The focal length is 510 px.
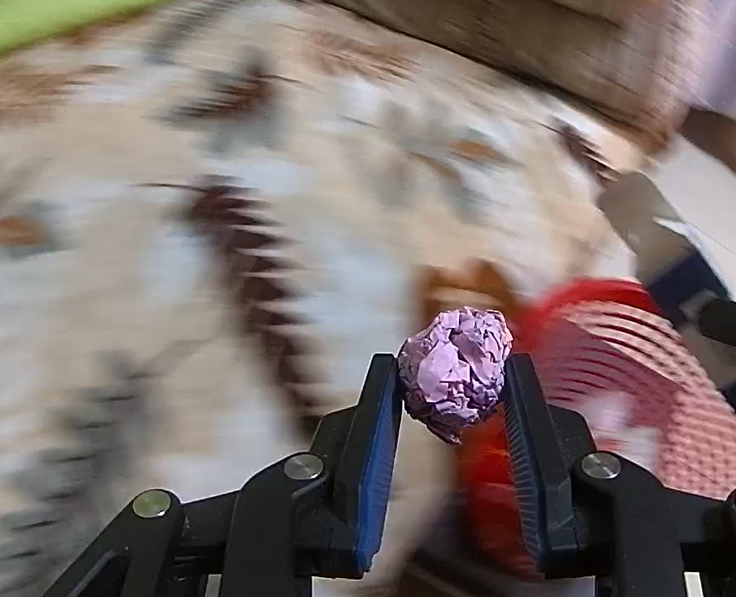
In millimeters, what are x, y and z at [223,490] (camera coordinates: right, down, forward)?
(-65, 85, 208)

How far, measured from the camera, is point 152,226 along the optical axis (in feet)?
0.977

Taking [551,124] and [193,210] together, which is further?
[551,124]

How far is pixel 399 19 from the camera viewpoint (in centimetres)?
58.0

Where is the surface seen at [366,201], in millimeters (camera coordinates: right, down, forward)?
(-1, -67, 349)

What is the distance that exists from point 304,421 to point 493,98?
1.322 feet

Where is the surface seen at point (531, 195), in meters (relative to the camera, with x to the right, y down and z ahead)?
(0.135, -0.085, 0.402)

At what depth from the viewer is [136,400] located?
0.223 metres

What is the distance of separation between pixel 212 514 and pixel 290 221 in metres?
0.259

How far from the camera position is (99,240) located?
0.923 feet

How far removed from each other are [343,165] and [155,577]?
0.342 m

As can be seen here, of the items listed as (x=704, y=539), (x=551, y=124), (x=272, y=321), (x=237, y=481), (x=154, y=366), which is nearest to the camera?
(x=704, y=539)

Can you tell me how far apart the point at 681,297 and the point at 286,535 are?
207 millimetres

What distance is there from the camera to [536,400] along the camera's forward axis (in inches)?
3.84

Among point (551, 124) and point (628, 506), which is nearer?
point (628, 506)

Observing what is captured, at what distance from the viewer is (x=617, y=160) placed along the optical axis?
490 millimetres

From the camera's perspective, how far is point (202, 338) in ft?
0.829

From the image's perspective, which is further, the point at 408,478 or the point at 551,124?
the point at 551,124

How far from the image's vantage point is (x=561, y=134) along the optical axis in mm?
473

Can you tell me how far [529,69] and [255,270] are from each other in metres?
0.435

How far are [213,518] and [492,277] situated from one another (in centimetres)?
28.4

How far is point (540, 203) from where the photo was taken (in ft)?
1.312

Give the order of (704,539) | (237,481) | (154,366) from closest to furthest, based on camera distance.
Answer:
1. (704,539)
2. (237,481)
3. (154,366)
